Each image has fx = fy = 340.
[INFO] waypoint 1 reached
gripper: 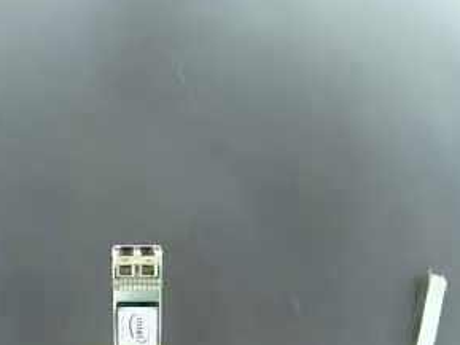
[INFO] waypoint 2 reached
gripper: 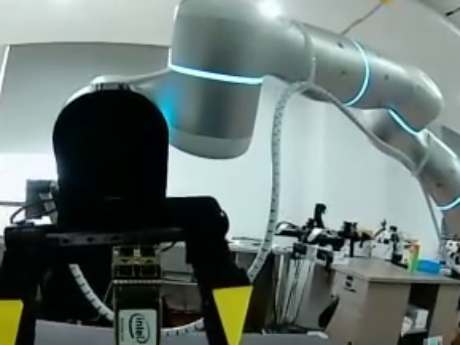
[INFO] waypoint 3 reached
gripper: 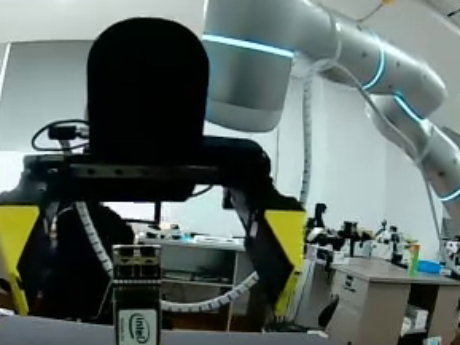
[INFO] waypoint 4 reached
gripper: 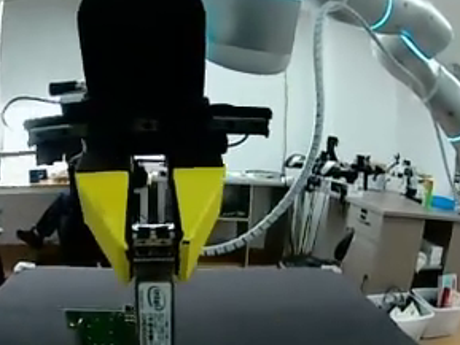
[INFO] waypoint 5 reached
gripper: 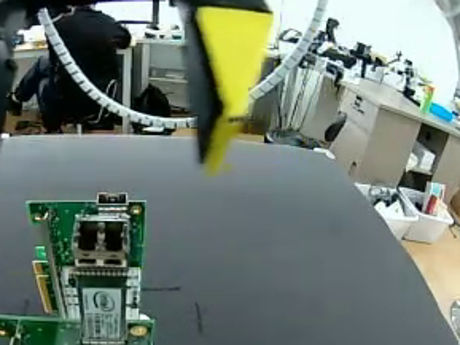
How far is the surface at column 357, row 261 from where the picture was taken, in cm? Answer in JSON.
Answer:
{"estimate_cm": 41.6}
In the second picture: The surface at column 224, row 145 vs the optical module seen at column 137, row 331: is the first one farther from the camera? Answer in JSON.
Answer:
{"estimate": true}
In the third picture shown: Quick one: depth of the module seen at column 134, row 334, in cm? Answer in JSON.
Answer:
{"estimate_cm": 9.2}
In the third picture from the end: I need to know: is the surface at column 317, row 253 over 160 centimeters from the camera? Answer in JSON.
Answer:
{"estimate": true}
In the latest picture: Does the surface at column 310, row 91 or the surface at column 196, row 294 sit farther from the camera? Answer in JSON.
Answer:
{"estimate": "surface at column 310, row 91"}
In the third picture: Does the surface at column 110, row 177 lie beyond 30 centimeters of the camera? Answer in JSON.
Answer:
{"estimate": false}
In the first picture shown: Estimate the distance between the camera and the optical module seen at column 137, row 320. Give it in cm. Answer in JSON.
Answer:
{"estimate_cm": 8.7}
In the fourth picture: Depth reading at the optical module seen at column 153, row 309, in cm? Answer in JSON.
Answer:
{"estimate_cm": 11.6}
